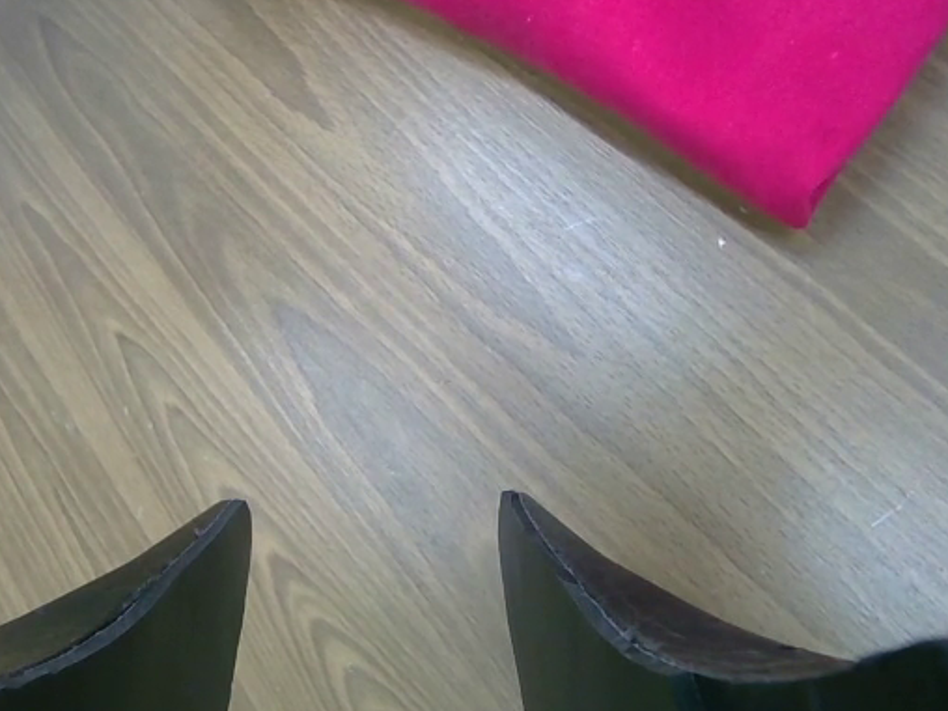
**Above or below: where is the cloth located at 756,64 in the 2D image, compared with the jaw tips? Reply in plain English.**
In the 2D image, the cloth located at 756,64 is above the jaw tips.

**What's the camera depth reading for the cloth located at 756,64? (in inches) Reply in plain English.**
8.1 inches, roughly.

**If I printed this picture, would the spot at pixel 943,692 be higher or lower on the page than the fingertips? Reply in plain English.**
The spot at pixel 943,692 is lower in the picture.

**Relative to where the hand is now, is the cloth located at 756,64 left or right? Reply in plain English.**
Right, no doubt.

